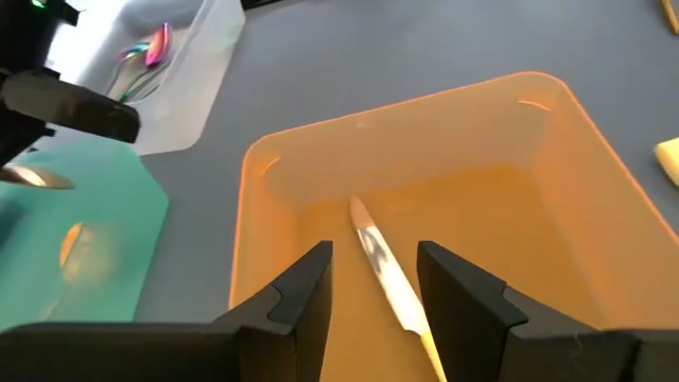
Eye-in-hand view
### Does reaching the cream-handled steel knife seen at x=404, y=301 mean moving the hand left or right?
right

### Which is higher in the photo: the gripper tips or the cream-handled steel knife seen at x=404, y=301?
the gripper tips

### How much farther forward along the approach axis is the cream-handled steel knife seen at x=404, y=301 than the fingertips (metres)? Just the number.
0.07

